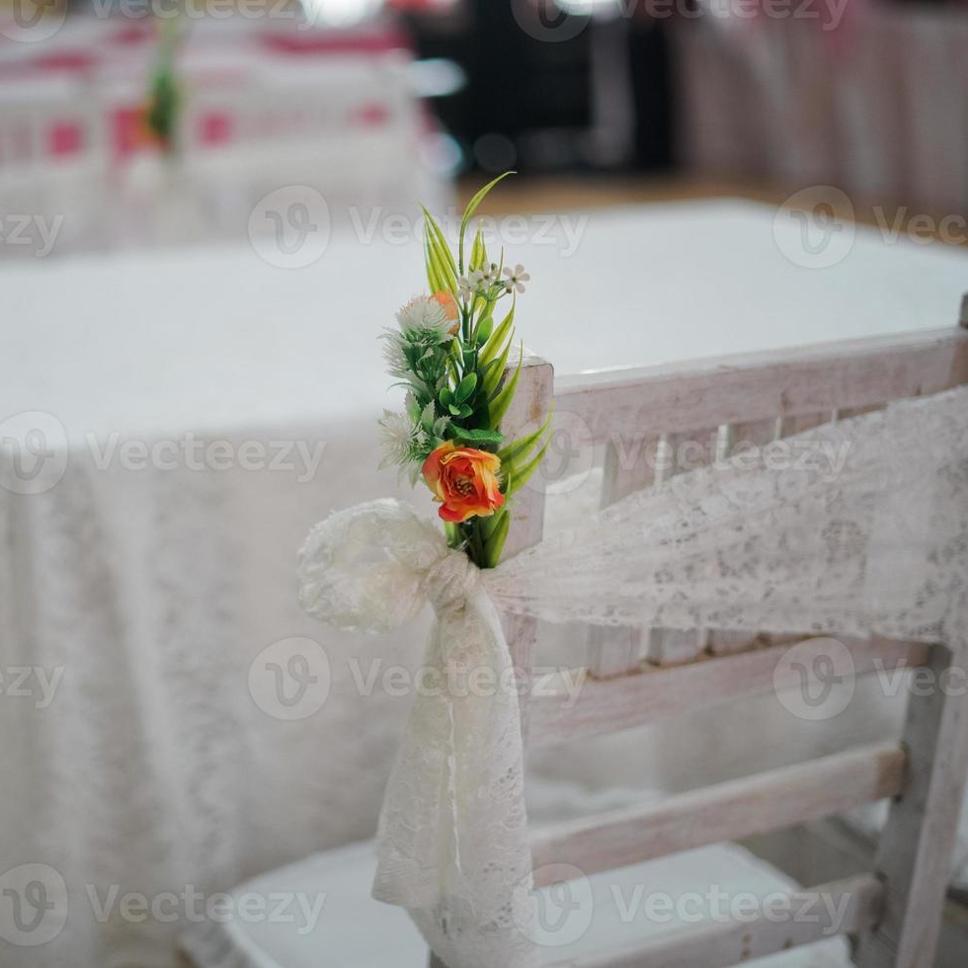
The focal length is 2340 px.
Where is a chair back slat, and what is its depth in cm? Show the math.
Pixel: (719, 813)
Opposite edges: (533, 859), (905, 764)
Size in the image = sqrt((905 - 533)^2 + (859 - 764)^2) = 384 px
Real size: about 30.5 cm
Distance = focal length * real size / size in the image = 2340 * 30.5 / 384 = 185.9 cm
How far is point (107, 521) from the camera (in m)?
2.06
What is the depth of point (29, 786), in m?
2.04
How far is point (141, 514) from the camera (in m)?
2.08
